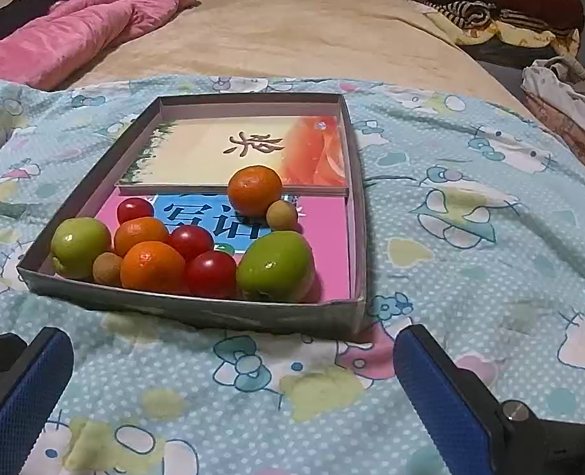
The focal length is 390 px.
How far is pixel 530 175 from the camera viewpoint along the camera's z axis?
1.144 feet

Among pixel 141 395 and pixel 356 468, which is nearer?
pixel 356 468

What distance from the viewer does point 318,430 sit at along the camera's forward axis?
18.0 centimetres

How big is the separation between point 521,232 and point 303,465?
23.8 centimetres

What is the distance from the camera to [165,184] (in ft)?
1.061

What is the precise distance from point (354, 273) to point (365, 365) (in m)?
0.059

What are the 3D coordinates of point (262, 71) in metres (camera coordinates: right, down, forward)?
(-0.043, -0.266, 0.586)

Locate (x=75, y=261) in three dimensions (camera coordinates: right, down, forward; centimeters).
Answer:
(-14.2, 1.8, 22.8)

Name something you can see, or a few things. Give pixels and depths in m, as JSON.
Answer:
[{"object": "pink quilt", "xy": [88, 14], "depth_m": 0.725}, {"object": "pink booklet", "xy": [332, 254], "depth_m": 0.268}]

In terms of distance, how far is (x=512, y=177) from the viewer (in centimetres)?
34.1

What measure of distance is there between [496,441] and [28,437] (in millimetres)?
105

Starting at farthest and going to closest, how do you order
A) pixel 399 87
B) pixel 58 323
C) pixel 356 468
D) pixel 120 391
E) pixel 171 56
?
pixel 171 56, pixel 399 87, pixel 58 323, pixel 120 391, pixel 356 468

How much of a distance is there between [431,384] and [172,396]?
154 millimetres

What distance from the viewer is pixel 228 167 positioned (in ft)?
1.113

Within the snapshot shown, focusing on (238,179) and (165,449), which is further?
(238,179)

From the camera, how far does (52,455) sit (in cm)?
15.5

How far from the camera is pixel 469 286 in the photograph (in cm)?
24.7

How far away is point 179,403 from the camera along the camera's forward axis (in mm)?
195
